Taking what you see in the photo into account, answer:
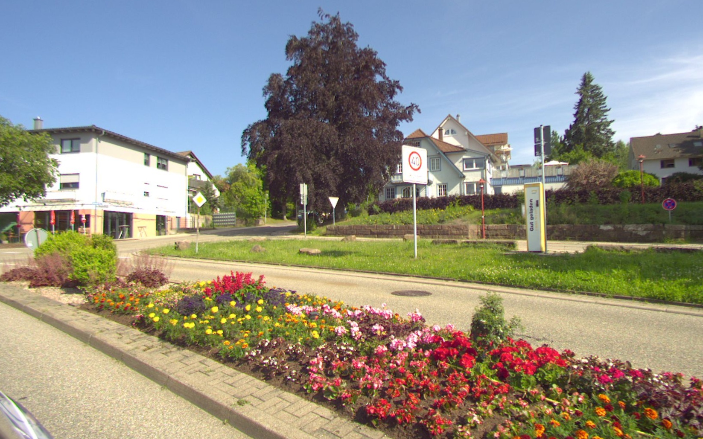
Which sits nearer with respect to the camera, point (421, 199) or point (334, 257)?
point (334, 257)

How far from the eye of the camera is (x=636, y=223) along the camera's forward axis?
22.8 m

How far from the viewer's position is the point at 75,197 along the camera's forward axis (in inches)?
1377

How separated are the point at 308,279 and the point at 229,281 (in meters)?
1.98

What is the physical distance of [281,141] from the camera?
101 feet

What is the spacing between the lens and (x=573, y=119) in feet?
247

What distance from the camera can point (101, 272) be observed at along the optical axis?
309 inches

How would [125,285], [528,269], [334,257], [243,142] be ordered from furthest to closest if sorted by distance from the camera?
[243,142], [334,257], [528,269], [125,285]

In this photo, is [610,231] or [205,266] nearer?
[205,266]

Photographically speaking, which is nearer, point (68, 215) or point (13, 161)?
point (13, 161)

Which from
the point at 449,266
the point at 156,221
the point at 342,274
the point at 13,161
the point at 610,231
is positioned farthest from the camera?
the point at 156,221

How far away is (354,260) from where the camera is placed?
1320 centimetres

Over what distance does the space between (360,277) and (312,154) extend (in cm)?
2063

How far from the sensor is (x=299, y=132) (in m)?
30.6

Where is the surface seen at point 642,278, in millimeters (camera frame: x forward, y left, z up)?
(8124, -5645, -1117)

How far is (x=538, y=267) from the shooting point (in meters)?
9.65

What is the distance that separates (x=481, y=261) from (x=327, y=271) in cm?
432

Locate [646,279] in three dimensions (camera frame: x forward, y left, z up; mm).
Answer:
(8117, -5722, -1125)

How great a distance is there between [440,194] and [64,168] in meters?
34.5

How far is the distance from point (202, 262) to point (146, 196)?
2989cm

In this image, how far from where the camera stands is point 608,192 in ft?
115

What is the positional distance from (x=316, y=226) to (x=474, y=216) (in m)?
12.5

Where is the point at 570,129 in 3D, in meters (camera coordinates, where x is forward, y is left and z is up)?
(76.63, -40.22, 15.94)
